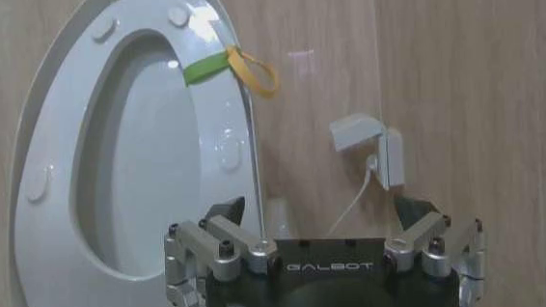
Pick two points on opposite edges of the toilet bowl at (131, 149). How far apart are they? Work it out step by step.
Physical size: about 37.7 cm
Edge pixels: (15, 151), (254, 148)
Apparent size = sqrt((254 - 15)^2 + (151 - 148)^2) = 239 px
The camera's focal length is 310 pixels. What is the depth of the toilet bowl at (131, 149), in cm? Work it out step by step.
Depth = focal length * physical size / apparent size = 310 * 37.7 / 239 = 48.9 cm
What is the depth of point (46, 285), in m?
0.45
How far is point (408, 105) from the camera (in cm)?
67.5
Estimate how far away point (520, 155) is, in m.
0.34
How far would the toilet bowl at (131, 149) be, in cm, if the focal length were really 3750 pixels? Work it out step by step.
Depth = focal length * physical size / apparent size = 3750 * 37.7 / 239 = 591.5 cm
